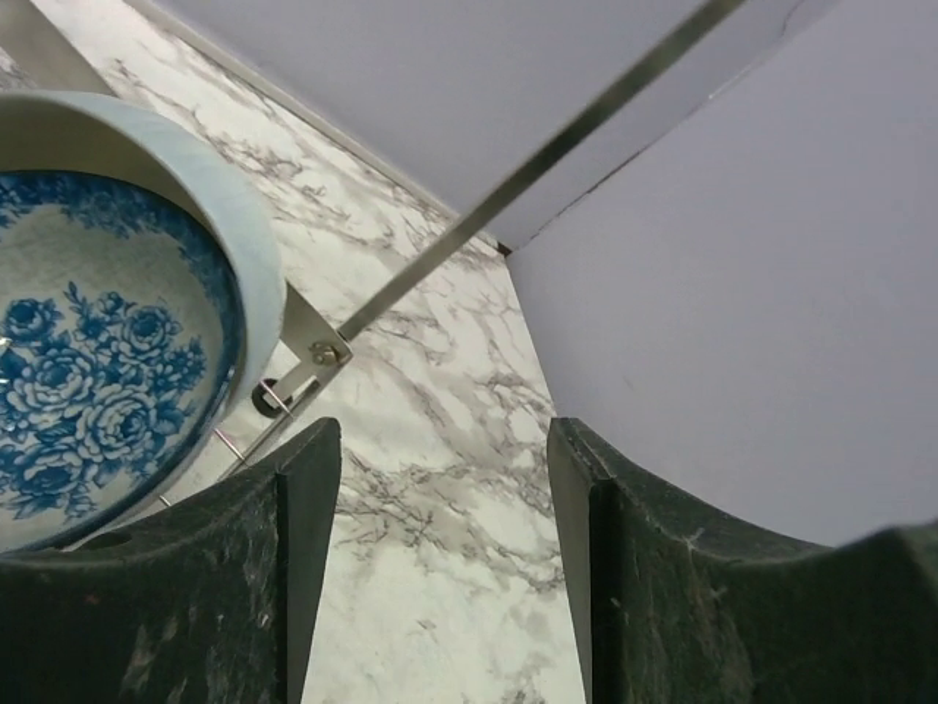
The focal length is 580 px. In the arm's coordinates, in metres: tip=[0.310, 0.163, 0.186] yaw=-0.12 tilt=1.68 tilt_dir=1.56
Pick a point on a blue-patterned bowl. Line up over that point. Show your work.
Blue-patterned bowl: pixel (122, 307)
Going straight down, the gripper lands at: (152, 633)
Gap right in the picture ≈ -0.076 m
Gap up in the picture ≈ 0.053 m
Picture right, in the arm's axes = (cos(yaw), sin(yaw)) = (cos(-0.12), sin(-0.12)) = (0.993, -0.120)
Picture up, in the arm's axes = (-sin(yaw), cos(yaw)) = (0.120, 0.993)
Move = gap right × picture right + gap up × picture up = -0.076 × (0.993, -0.120) + 0.053 × (0.120, 0.993) = (-0.069, 0.062) m
New position = tip + move = (0.310, 0.163) + (-0.069, 0.062) = (0.241, 0.225) m
Length of the move = √((-0.069)² + 0.062²) = 0.093 m
Lined up before the move (within 0.02 m)? 0.093 ≥ 0.02, so no
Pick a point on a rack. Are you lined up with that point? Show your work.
Rack: pixel (31, 37)
Going straight down, the gripper lands at: (152, 633)
Gap right in the picture ≈ -0.167 m
Gap up in the picture ≈ 0.189 m
Picture right, in the arm's axes = (cos(yaw), sin(yaw)) = (cos(-0.12), sin(-0.12)) = (0.993, -0.120)
Picture up, in the arm's axes = (-sin(yaw), cos(yaw)) = (0.120, 0.993)
Move = gap right × picture right + gap up × picture up = -0.167 × (0.993, -0.120) + 0.189 × (0.120, 0.993) = (-0.143, 0.208) m
New position = tip + move = (0.310, 0.163) + (-0.143, 0.208) = (0.167, 0.371) m
Length of the move = √((-0.143)² + 0.208²) = 0.252 m
Lined up (within 0.02 m)? 0.252 ≥ 0.02, so no
